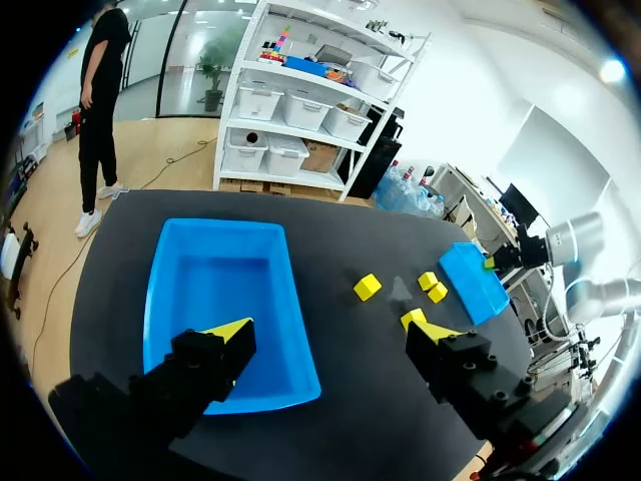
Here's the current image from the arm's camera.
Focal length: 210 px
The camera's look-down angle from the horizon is 43°.
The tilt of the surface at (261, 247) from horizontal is 87°.
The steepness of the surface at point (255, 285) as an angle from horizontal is 0°.
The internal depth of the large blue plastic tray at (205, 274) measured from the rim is 2.7 inches.
